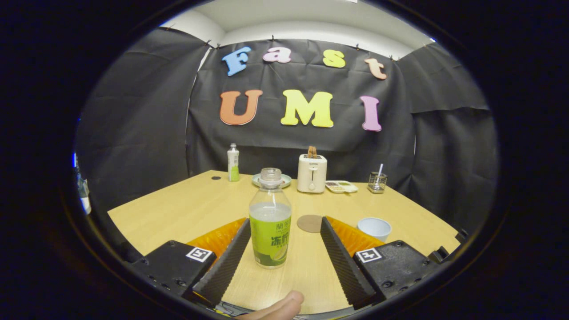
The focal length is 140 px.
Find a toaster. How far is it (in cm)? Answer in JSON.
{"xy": [311, 173], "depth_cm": 57.1}
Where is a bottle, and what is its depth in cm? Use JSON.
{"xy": [270, 220], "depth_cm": 14.7}
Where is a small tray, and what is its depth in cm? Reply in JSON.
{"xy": [341, 186], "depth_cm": 65.8}
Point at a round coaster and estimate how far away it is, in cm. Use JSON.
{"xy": [310, 222], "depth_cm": 34.6}
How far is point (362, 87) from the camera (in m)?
0.803
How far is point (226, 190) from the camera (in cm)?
54.6
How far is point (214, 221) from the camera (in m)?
0.296
